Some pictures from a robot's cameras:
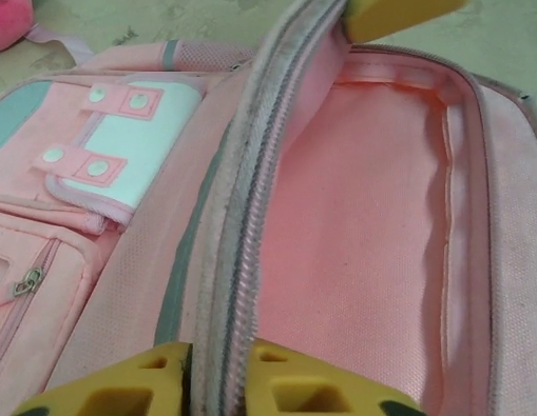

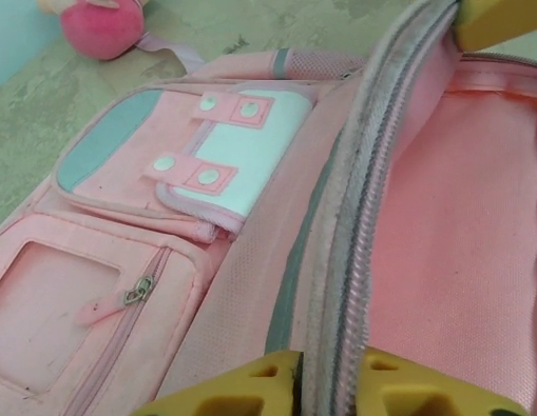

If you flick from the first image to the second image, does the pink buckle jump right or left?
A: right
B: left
A: right
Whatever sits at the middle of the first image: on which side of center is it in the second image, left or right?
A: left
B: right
B: right
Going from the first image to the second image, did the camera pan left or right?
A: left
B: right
A: left
